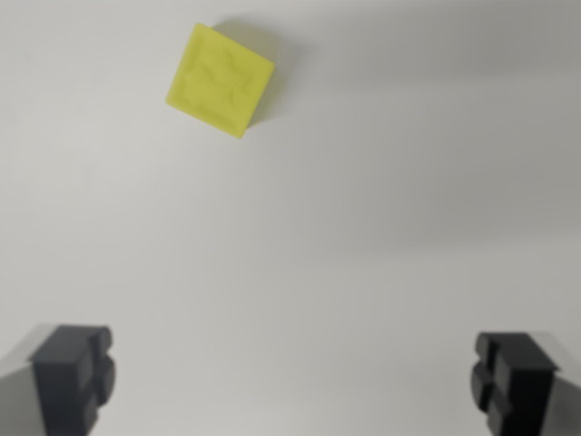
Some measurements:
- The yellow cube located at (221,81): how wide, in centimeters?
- 5.3 centimeters
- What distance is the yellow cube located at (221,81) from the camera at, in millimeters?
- 295 millimeters
